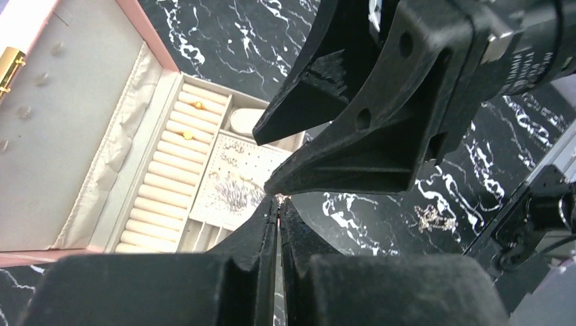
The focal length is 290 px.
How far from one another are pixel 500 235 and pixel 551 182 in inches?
6.23

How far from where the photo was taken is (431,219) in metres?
0.47

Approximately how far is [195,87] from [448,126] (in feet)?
1.04

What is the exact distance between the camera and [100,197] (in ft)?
0.99

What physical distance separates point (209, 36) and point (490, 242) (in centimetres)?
57.3

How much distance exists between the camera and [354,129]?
0.394 ft

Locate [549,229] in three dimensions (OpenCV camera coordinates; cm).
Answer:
(43.5, 10.5, 47.4)

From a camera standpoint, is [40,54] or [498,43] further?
[40,54]

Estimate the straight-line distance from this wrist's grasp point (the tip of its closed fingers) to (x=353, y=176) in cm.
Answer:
4.5

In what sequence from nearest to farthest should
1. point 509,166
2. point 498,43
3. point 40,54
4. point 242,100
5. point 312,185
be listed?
1. point 498,43
2. point 312,185
3. point 40,54
4. point 242,100
5. point 509,166

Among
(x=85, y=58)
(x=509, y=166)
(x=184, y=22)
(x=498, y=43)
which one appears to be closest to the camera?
(x=498, y=43)

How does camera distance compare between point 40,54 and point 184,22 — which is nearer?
point 40,54

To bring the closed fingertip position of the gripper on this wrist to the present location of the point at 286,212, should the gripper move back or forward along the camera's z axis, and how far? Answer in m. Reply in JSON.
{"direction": "back", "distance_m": 0.036}

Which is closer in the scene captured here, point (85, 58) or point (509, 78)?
point (509, 78)

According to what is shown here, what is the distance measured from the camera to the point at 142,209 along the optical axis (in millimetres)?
333

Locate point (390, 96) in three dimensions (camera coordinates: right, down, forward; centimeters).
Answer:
(3.7, -2.4, 10.1)

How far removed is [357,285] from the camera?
31 mm

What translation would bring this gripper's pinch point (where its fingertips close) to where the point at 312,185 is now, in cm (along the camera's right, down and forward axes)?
(1.9, -0.7, 1.3)

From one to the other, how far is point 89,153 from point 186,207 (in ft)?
0.37

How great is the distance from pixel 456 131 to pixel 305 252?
0.329 ft

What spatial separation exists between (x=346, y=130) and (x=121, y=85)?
0.26 m

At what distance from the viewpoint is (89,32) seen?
0.774 feet

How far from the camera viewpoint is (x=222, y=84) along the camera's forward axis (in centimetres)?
45.1

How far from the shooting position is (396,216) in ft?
1.52

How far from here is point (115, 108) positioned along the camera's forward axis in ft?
0.95

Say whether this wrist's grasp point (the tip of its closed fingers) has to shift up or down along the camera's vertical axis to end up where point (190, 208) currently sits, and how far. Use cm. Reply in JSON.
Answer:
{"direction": "down", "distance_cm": 3.0}

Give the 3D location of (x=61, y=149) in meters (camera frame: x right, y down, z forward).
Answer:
(-0.183, -0.014, 0.240)
